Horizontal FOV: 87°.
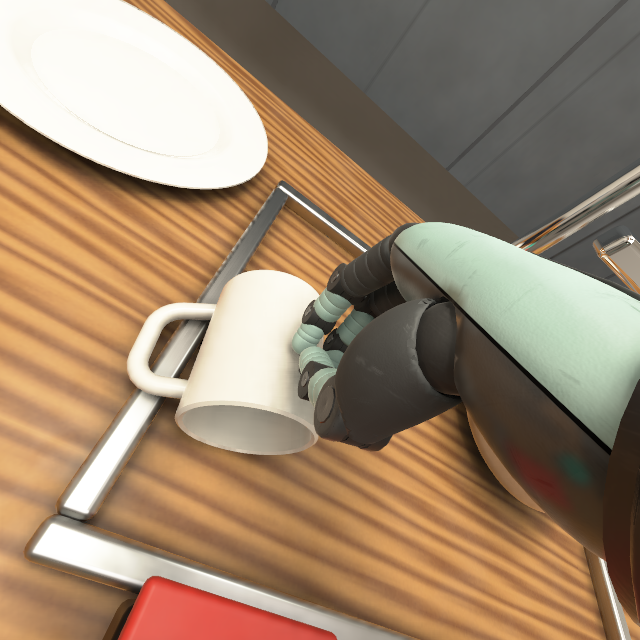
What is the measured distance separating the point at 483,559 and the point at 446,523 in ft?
0.158

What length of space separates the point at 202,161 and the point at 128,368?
0.216m

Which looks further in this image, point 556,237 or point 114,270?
point 556,237

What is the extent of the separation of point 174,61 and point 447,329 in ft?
1.501

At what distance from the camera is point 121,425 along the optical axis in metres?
0.178

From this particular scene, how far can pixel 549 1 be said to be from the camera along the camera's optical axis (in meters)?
0.538

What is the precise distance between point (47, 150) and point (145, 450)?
0.230m

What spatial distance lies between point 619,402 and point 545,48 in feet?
2.606

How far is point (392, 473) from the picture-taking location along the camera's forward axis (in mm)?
285

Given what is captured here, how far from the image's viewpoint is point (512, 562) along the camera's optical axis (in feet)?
1.029

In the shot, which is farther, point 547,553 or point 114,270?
point 547,553

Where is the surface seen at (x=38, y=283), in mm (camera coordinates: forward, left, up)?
(203, 170, 22)

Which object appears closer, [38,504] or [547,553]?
[38,504]

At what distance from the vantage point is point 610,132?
639 mm

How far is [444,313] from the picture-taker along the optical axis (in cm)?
7.6

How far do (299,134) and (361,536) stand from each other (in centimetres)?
48.3

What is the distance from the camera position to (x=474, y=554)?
0.960 ft

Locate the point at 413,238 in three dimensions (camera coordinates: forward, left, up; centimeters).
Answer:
(10.4, -2.9, 2.5)

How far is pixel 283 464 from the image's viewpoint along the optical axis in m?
0.235

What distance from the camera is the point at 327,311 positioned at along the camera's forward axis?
0.555ft

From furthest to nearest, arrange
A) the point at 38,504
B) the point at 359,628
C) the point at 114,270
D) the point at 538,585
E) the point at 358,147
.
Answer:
1. the point at 358,147
2. the point at 538,585
3. the point at 114,270
4. the point at 359,628
5. the point at 38,504

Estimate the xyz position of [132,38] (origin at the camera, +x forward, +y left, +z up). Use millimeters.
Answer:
(353, 196, 294)

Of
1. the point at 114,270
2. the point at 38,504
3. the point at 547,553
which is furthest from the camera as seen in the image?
the point at 547,553
